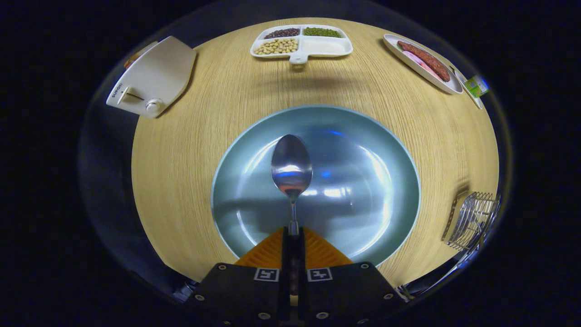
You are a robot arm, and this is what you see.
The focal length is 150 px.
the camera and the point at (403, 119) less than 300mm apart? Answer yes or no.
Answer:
Yes
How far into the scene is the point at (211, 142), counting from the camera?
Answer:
Roughly 174mm
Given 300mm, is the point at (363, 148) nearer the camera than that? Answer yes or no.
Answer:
Yes
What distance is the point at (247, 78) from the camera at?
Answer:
Roughly 167mm
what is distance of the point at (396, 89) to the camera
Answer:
Roughly 138mm
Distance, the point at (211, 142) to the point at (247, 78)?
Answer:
Roughly 117mm
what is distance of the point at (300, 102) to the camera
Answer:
Roughly 158mm
